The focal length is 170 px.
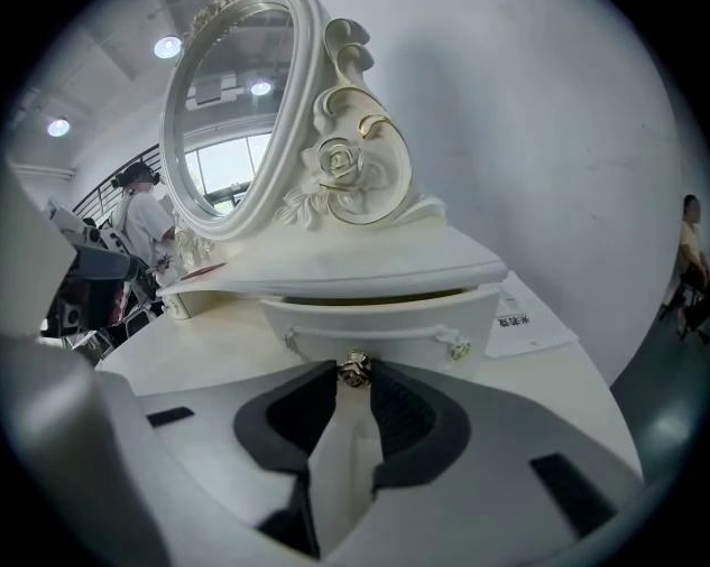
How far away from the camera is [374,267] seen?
112 mm

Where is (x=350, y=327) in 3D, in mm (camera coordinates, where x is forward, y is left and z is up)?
(107, 3, -29)

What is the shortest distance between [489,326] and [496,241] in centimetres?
31.3

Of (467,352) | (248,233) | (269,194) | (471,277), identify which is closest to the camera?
(471,277)

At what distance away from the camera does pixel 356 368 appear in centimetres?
10.2

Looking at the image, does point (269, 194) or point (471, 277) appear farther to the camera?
point (269, 194)

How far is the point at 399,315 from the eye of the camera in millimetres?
99

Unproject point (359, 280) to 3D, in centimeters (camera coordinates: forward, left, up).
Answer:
(10.0, -0.3, 0.2)

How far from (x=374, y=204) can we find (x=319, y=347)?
17.4 cm

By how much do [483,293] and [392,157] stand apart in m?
0.174

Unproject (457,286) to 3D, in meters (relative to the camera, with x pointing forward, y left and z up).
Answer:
(0.085, -0.056, -0.002)

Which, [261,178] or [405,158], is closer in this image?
[405,158]

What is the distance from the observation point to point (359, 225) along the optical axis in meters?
0.209

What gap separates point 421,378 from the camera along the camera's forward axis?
7.9 centimetres

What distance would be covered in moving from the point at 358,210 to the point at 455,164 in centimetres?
30.8

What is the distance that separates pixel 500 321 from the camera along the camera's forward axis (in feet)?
0.476

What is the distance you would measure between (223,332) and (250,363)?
0.403 ft

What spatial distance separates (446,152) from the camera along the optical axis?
1.012 ft

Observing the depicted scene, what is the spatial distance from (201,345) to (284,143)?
1.115ft

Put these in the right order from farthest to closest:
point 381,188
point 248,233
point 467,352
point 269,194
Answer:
point 248,233
point 269,194
point 381,188
point 467,352

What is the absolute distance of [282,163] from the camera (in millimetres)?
190

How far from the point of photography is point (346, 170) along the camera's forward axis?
16.8 cm
